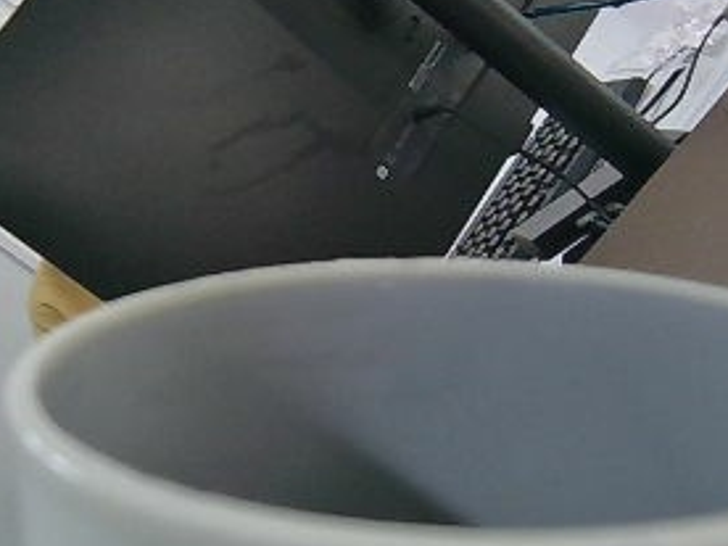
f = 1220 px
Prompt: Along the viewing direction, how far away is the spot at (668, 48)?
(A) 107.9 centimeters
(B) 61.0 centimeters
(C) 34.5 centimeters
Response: A

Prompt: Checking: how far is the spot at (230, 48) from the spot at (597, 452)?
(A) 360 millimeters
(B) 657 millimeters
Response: B

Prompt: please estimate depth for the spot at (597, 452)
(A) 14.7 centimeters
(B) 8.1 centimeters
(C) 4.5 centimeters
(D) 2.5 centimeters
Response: A

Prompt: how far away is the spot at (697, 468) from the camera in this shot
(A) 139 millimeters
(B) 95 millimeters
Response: A

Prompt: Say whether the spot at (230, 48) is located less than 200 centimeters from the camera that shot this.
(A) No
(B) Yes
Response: B

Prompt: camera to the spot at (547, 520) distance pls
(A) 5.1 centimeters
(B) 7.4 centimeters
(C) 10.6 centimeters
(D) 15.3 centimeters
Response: D

